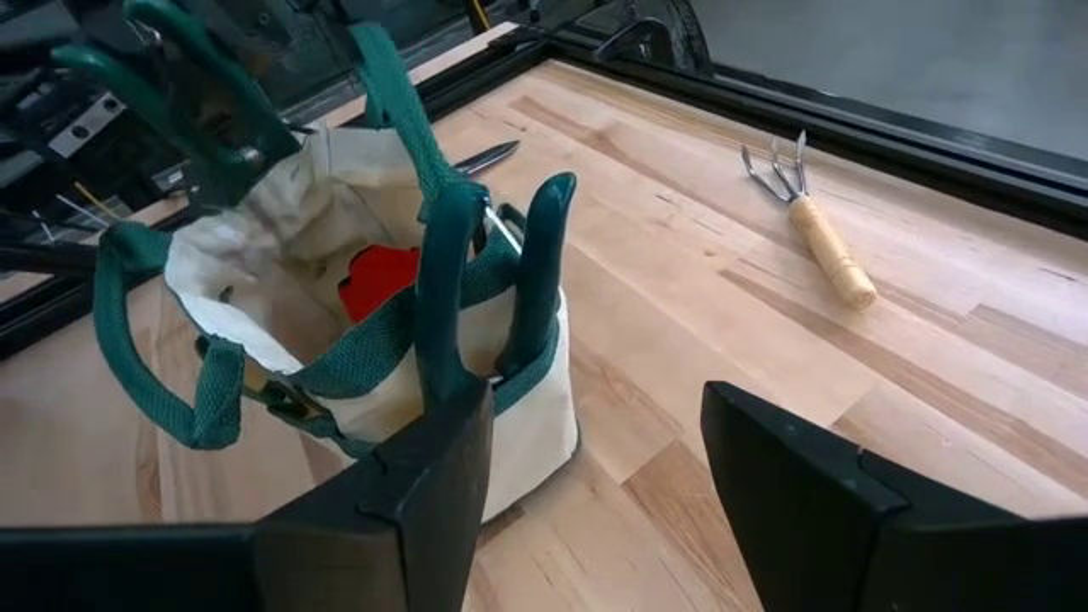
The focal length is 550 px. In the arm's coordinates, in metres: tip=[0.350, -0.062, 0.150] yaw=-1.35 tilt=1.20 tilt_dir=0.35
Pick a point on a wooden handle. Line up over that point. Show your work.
Wooden handle: at (847, 277)
Where the gripper would land: below the image
Gap right in the image ~ 0.107 m
Gap up in the image ~ 0.156 m
Image right, in the arm's axes = (cos(yaw), sin(yaw)) = (cos(-1.35), sin(-1.35)) = (0.219, -0.976)
Image up, in the arm's axes = (-sin(yaw), cos(yaw)) = (0.976, 0.219)
Move = gap right * image right + gap up * image up = 0.107 * (0.219, -0.976) + 0.156 * (0.976, 0.219) = (0.176, -0.070) m
Target = tip + move = (0.350, -0.062) + (0.176, -0.070) = (0.526, -0.132) m
Distance to move = sqrt(0.176**2 + (-0.070)**2) = 0.189 m
Lined up before moving (within 0.02 m)? 0.189 >= 0.02, so no
